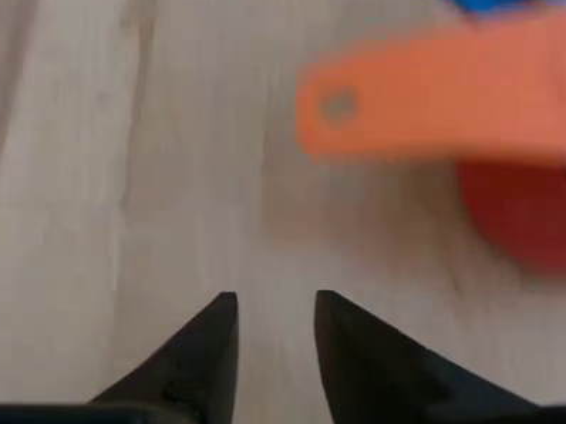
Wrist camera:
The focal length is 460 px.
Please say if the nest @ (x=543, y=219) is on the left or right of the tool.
To line up with the nest @ (x=543, y=219), the gripper must shift right.

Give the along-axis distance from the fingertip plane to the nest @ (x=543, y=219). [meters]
In the gripper's forward direction, the gap from the tips to the nest @ (x=543, y=219) measures 0.025 meters.

